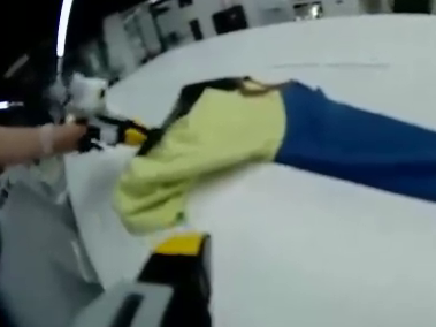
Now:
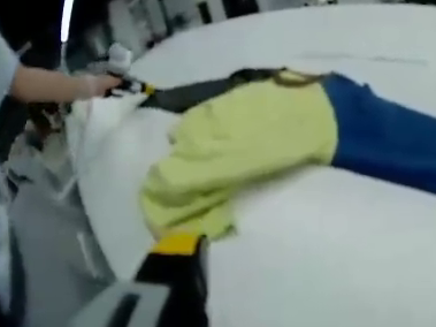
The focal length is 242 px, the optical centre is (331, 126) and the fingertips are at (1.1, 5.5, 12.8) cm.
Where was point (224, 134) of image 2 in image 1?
[186, 138]
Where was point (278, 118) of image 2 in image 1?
[236, 123]
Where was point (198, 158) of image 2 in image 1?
[162, 158]
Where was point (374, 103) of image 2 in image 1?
[325, 105]
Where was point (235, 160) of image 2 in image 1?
[192, 160]
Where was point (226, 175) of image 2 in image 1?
[179, 170]
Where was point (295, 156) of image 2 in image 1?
[243, 154]
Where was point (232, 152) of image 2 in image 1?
[191, 153]
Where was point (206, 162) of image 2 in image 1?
[168, 162]
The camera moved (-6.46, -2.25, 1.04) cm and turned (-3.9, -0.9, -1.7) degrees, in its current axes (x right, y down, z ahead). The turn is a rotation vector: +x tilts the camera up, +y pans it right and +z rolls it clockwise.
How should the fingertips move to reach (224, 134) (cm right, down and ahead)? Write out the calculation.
Same point in image 1: (186, 138)
Lens distortion: too large to triangulate
Depth ≈ 33.2 cm
Right of the camera ≈ -15.8 cm
Down from the camera ≈ 1.1 cm
Offset = (right, down, depth) - fingertips = (-15.8, 1.1, 33.2) - (1.1, 5.5, 12.8) = (-16.9, -4.4, 20.4) cm
Between the fingers? no
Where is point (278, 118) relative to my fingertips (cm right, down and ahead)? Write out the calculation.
Same point in image 1: (236, 123)
Lens distortion: too large to triangulate
Depth ≈ 36.0 cm
Right of the camera ≈ -8.0 cm
Down from the camera ≈ -1.3 cm
Offset = (right, down, depth) - fingertips = (-8.0, -1.3, 36.0) - (1.1, 5.5, 12.8) = (-9.1, -6.8, 23.2) cm
Between the fingers? no
